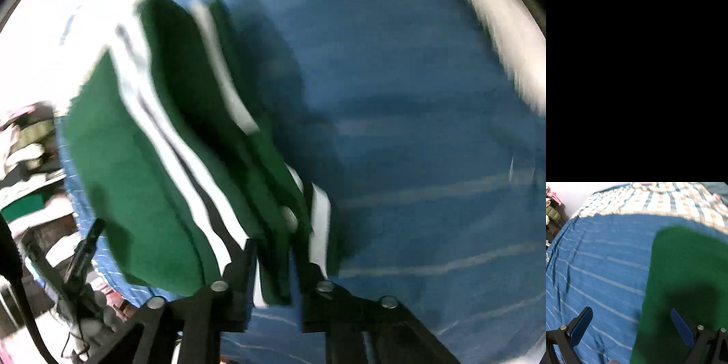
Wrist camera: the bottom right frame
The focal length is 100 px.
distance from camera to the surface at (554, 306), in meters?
roughly 0.253m
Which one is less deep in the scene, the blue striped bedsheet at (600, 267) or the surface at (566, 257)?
the blue striped bedsheet at (600, 267)
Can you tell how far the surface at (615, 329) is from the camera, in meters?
roughly 0.199m
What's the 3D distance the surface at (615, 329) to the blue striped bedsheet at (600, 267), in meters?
roughly 0.196m
